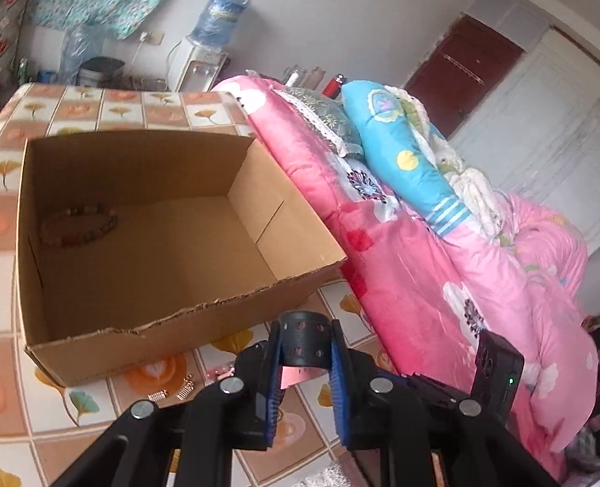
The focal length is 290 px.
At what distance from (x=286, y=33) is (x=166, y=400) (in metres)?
2.296

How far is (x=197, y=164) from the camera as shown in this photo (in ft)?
1.185

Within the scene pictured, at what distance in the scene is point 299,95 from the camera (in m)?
0.735

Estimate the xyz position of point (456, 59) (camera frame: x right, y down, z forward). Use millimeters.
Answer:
(1580, -1914, 2210)

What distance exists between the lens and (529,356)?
0.519 meters

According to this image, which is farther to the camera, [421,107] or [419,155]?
[421,107]

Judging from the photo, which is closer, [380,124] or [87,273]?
[87,273]

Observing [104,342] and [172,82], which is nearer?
[104,342]

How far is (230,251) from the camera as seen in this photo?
1.247 feet

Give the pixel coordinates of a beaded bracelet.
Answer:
(79, 227)

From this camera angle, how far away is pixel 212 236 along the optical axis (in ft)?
1.253

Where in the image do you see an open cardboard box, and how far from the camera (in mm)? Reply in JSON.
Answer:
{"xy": [150, 335], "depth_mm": 176}

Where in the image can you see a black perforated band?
(304, 345)

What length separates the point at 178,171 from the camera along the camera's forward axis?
34.9 cm

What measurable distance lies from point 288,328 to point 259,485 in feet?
0.727

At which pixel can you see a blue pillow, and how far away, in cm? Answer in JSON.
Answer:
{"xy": [400, 146], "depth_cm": 70.9}

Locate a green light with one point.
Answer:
(510,381)

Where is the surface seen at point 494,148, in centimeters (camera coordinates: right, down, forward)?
(175.4, -88.9, 211.1)

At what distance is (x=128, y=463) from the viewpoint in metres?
0.043

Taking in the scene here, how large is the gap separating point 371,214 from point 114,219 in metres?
0.464

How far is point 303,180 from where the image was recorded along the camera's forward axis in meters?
0.565

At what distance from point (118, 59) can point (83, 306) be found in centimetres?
172.2
